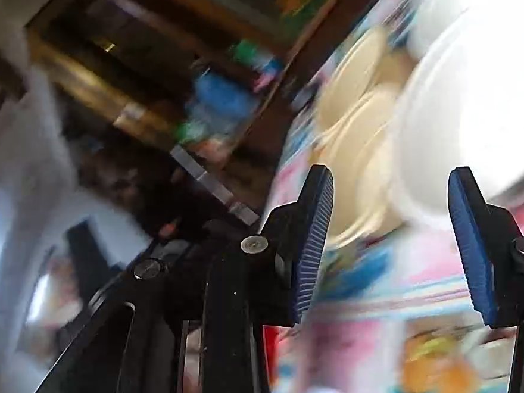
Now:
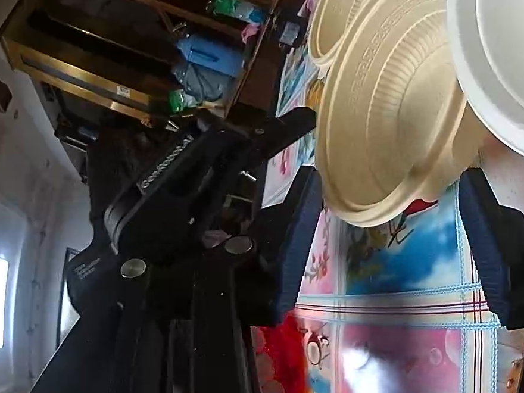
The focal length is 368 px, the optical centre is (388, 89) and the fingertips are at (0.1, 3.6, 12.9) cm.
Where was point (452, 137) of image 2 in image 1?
[389, 201]
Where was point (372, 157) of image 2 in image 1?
[347, 207]
